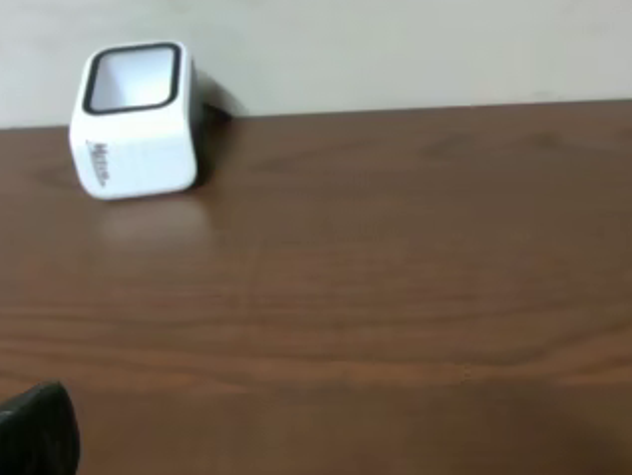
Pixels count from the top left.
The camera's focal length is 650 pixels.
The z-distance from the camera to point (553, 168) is 0.468 metres.
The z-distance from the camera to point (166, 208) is 0.494 metres.
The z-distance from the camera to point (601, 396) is 0.290 metres.
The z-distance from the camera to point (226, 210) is 0.480 metres.
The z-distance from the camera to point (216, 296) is 0.397 metres.
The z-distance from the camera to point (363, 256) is 0.409 metres.
